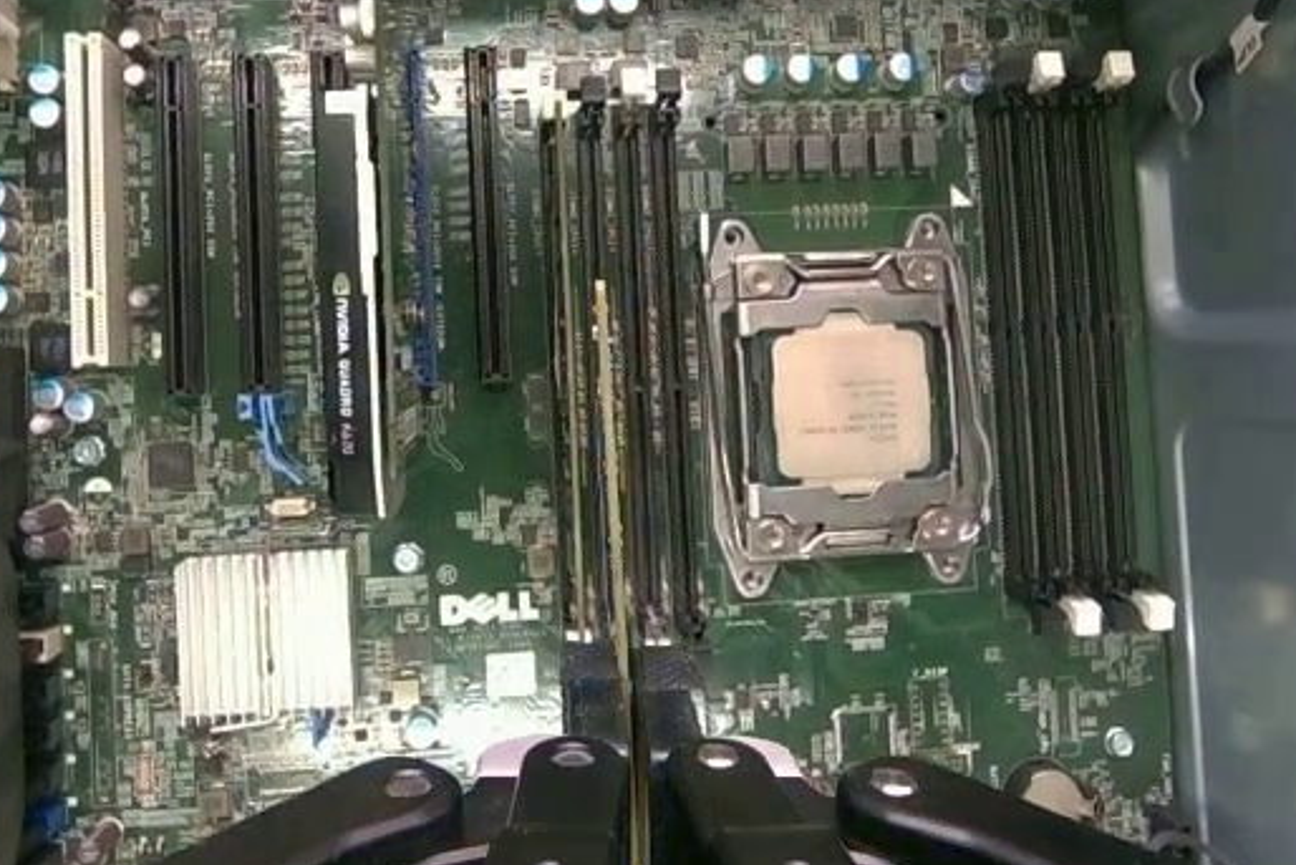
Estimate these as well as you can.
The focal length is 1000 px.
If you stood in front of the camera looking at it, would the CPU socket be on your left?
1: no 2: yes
2
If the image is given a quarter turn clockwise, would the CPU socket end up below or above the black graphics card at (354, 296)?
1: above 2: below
2
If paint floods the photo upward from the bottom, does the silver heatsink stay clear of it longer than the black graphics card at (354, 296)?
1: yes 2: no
2
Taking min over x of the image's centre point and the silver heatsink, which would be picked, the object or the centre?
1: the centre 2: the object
2
